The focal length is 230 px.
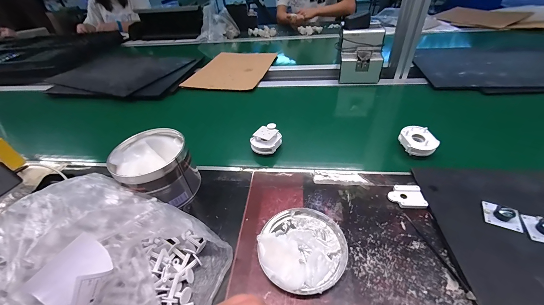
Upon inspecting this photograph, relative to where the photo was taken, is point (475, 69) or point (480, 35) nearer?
point (475, 69)

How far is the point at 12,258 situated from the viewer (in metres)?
0.27

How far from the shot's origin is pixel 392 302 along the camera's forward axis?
29.5 cm

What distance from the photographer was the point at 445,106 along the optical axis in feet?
2.35

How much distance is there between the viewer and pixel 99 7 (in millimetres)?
1646

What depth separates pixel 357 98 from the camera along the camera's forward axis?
0.80 meters

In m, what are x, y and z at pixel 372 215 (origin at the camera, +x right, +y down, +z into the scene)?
(0.166, 0.105, 0.389)

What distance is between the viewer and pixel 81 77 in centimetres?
96.5

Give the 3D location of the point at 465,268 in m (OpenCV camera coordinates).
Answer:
(0.260, 0.157, 0.315)

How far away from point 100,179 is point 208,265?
0.22m

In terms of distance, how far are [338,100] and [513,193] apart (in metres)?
0.51

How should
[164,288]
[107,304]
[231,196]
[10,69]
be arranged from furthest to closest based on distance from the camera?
[10,69]
[231,196]
[164,288]
[107,304]

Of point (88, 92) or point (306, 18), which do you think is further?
point (306, 18)

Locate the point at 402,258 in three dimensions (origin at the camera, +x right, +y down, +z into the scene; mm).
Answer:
(187, 151, 335)

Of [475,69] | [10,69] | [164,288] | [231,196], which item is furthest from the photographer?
[10,69]

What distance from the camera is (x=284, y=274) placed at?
316 millimetres

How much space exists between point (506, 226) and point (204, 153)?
911mm

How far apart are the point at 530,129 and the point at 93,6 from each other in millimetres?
2391

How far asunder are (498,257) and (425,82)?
0.58 metres

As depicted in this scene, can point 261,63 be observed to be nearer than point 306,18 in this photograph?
Yes

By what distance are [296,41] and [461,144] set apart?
3.256 feet

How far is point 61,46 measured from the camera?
1241mm

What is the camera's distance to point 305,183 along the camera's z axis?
454mm
